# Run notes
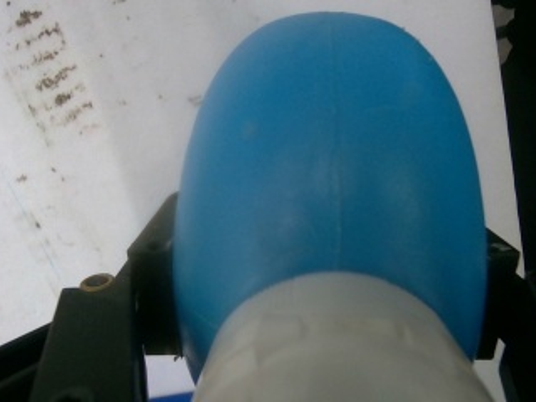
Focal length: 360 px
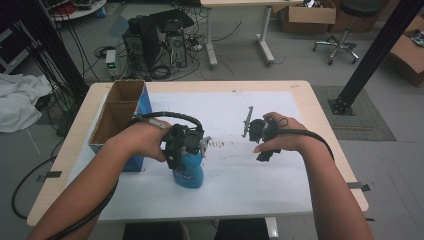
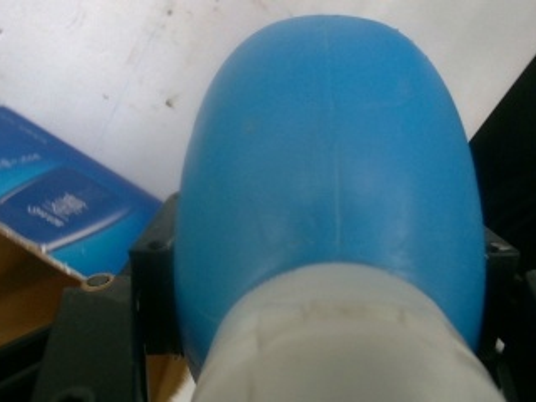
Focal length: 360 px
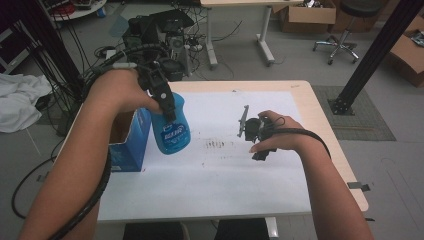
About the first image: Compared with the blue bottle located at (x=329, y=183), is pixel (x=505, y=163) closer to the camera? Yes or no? No.
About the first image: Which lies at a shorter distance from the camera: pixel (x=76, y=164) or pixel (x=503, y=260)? Pixel (x=503, y=260).
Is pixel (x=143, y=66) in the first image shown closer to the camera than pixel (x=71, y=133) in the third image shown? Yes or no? Yes.
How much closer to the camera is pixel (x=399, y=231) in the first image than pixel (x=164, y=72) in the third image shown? 264 mm.
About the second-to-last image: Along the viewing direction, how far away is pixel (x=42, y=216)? 222 mm.
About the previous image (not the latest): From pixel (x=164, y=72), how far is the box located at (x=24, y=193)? 159 mm.
